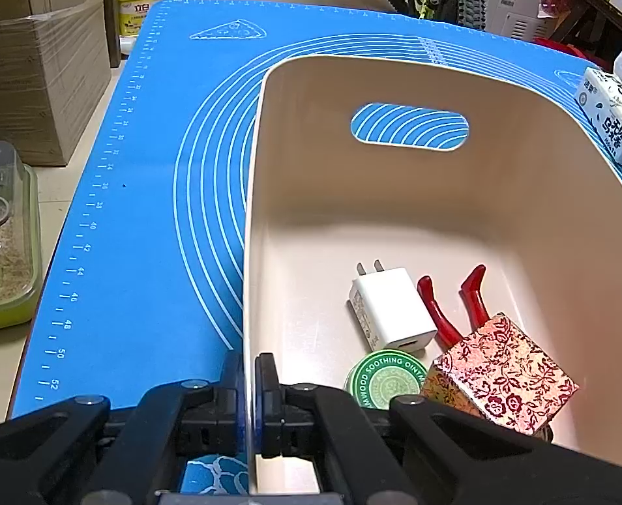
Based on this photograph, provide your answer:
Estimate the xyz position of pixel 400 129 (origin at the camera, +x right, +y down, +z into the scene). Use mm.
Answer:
(84, -113, 435)

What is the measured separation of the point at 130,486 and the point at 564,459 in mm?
67

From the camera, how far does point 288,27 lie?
0.540 m

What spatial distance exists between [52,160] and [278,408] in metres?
1.040

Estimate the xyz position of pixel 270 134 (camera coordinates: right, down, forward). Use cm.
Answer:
(-2.2, -6.8, 27.3)

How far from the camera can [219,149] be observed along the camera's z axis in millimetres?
379

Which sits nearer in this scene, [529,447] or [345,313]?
[529,447]

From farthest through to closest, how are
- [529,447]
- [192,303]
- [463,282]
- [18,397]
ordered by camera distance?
[463,282] > [192,303] > [18,397] > [529,447]

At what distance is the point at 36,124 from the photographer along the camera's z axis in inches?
34.50

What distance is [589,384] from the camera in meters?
0.248

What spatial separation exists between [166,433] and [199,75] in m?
0.432

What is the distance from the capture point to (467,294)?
1.022 ft

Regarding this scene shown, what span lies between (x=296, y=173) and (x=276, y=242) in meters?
0.047

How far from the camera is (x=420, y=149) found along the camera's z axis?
31.5cm

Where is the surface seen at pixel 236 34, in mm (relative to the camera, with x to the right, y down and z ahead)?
(-80, -250, 514)

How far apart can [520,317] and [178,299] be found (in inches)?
8.96

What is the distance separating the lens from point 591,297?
25.7 cm

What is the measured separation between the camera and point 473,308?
0.304m

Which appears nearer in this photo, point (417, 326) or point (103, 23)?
point (417, 326)

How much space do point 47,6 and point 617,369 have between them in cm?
98.4

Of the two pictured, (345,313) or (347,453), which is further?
(345,313)

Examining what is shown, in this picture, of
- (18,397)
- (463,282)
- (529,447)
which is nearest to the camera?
(529,447)

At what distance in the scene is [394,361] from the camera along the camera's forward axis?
25.5 centimetres
